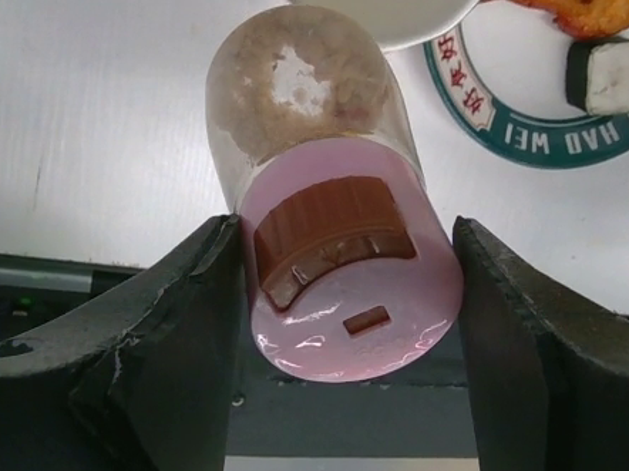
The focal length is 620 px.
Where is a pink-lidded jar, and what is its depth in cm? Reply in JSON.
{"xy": [353, 268], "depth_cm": 11.7}
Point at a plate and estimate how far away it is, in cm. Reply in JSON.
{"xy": [495, 61], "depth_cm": 35.0}
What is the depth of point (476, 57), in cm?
34.6
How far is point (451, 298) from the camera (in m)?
0.13
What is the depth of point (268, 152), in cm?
14.7
